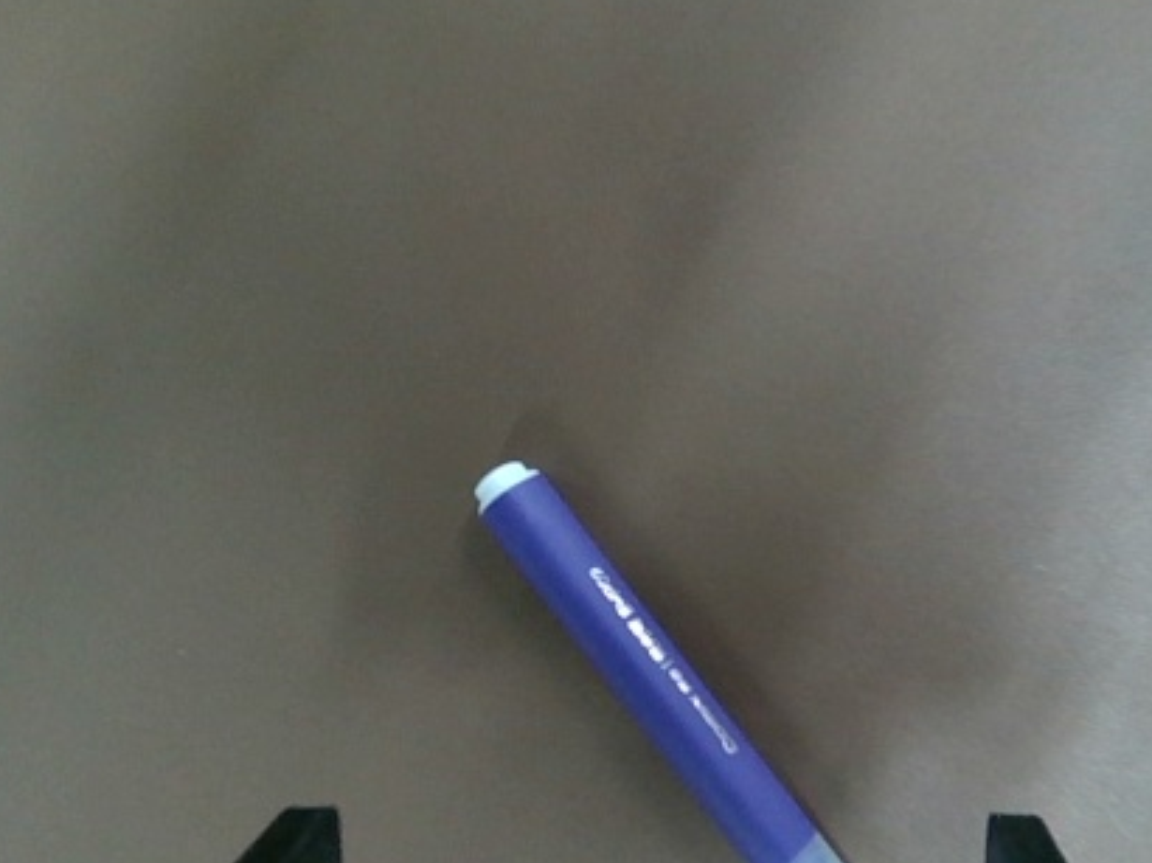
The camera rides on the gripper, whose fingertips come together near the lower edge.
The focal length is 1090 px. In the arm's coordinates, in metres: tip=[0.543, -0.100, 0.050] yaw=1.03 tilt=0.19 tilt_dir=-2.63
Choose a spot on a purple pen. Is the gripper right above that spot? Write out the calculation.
Purple pen: pixel (695, 735)
Where the gripper would land: (725, 744)
Gap right in the image ≈ -0.006 m
Gap up in the image ≈ 0.002 m
Image right, in the arm's axes = (cos(yaw), sin(yaw)) = (cos(1.03), sin(1.03)) = (0.515, 0.857)
Image up, in the arm's axes = (-sin(yaw), cos(yaw)) = (-0.857, 0.515)
Move = gap right × image right + gap up × image up = -0.006 × (0.515, 0.857) + 0.002 × (-0.857, 0.515) = (-0.005, -0.004) m
Goal = tip + move = (0.543, -0.100) + (-0.005, -0.004) = (0.538, -0.104) m
Length of the move = √((-0.005)² + (-0.004)²) = 0.006 m
Lined up (within 0.02 m)? 0.006 < 0.02, so yes
